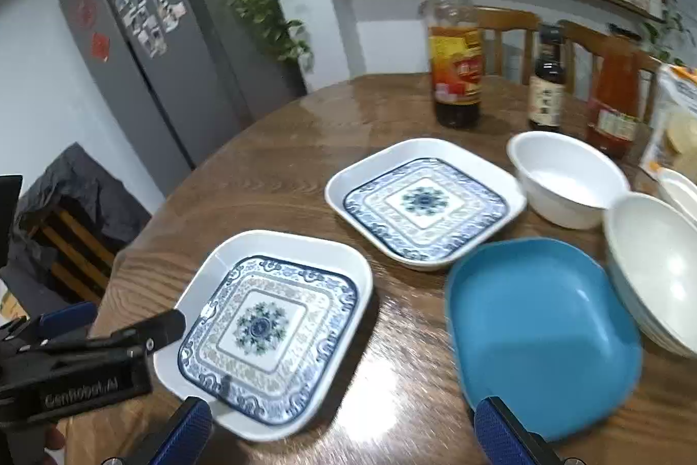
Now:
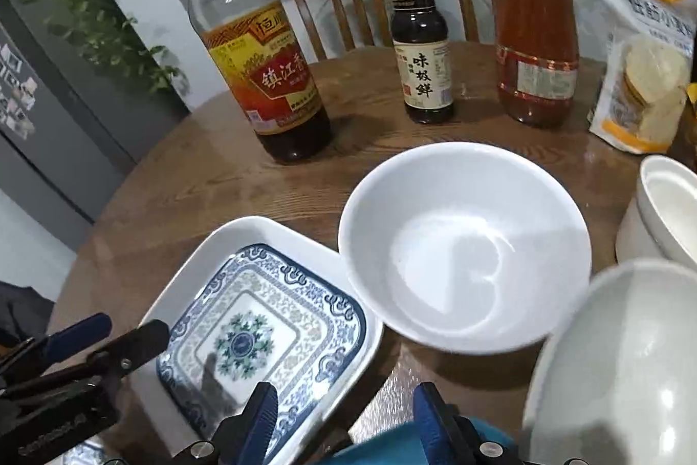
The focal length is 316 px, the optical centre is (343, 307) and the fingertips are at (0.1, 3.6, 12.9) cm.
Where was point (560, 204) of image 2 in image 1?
[621, 184]
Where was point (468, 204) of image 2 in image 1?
[568, 174]
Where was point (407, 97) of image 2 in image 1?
[531, 113]
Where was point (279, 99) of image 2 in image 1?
[463, 83]
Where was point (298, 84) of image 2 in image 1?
[475, 80]
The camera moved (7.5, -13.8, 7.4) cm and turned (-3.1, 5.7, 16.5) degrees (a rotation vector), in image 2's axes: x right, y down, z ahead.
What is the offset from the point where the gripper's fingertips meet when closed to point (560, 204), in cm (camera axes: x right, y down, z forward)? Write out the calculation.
In image 1: (621, 184)
Lens distortion: too large to triangulate
Estimated depth ≈ 12.0 cm
Right of the camera ≈ 10.4 cm
Down from the camera ≈ -5.0 cm
From the fingertips = (right, down, depth) - fingertips = (10.4, -5.0, 12.0) - (0.1, 3.6, 12.9) = (10.3, -8.6, -0.9) cm
Between the fingers? no
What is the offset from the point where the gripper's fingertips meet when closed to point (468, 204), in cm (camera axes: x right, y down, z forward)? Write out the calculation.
In image 1: (568, 174)
Lens distortion: too large to triangulate
Estimated depth ≈ 16.7 cm
Right of the camera ≈ 7.3 cm
Down from the camera ≈ -6.0 cm
From the fingertips = (right, down, depth) - fingertips = (7.3, -6.0, 16.7) - (0.1, 3.6, 12.9) = (7.2, -9.6, 3.8) cm
Between the fingers? no
